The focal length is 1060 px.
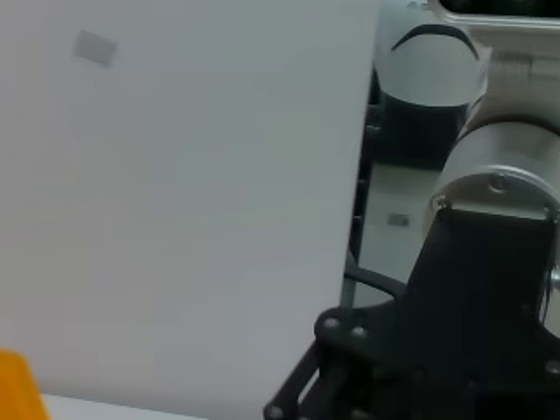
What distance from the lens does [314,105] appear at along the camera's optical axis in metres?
0.764

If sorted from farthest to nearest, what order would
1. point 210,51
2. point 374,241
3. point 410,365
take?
1. point 374,241
2. point 210,51
3. point 410,365

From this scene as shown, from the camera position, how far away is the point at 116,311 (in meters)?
0.789

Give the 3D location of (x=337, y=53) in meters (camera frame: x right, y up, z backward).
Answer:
(0.041, 0.112, -0.757)

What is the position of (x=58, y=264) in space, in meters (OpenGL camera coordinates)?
(-0.164, -0.040, -0.782)

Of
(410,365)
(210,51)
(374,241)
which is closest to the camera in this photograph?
(410,365)

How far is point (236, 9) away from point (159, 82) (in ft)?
0.250

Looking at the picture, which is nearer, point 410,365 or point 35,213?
point 410,365

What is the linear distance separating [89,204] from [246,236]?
0.118 metres

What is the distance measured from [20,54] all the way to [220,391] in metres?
0.290

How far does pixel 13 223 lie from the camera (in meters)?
0.777

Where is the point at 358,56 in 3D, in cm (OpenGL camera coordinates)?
(5.6, 10.9, -75.8)

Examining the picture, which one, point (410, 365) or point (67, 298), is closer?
point (410, 365)

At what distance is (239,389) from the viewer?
0.800 metres

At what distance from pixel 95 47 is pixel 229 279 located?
0.644 feet

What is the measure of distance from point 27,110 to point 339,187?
0.234m

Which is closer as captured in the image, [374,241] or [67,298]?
[67,298]

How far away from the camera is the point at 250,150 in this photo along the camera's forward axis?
76.9cm

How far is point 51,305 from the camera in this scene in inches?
31.00

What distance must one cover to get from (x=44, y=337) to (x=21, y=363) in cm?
29.9

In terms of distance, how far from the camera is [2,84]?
0.760m

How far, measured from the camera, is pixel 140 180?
0.772 meters

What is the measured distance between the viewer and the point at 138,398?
2.624ft
